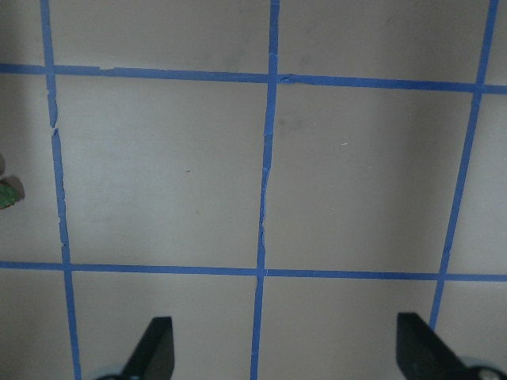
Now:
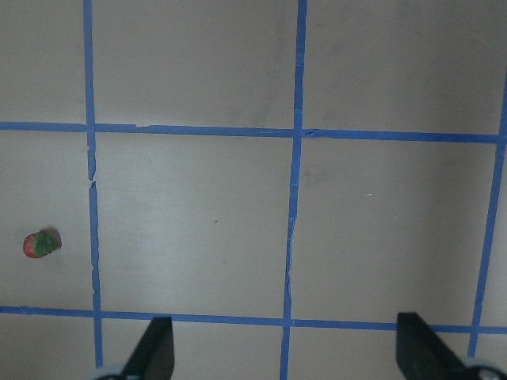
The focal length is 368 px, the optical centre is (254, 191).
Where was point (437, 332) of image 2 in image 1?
[406, 280]
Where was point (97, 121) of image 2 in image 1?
[56, 62]
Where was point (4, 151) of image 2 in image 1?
out of view
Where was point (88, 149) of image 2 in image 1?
[48, 93]
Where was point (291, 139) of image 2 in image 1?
[265, 85]
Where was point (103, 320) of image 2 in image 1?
[73, 273]
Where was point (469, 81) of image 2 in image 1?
[449, 26]
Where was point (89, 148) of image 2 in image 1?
[49, 92]
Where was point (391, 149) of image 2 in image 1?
[368, 96]
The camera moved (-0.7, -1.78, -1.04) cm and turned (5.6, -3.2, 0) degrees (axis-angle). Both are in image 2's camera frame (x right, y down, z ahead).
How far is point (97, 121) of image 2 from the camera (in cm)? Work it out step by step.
Same point in image 1: (56, 62)
Lens distortion: small
Without the rotation = (56, 62) rotated by (-5.6, 3.2, 0) degrees = (87, 104)
Shift in y = 104 - 121 = -17 px
Pixels from centre = 104 - 191 = -87 px
Depth = (focal length · move down - pixels from centre · move ahead) / shift = (368 · (-1.78) - (-87) · (-1.04)) / (-17) = (-655.04 - 90.48) / (-17) = -745.52 / (-17) = 43.9 cm
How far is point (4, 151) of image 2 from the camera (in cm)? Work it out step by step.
Same point in image 1: out of view, so can't triangulate
Depth by eye ≈ 44.2 cm
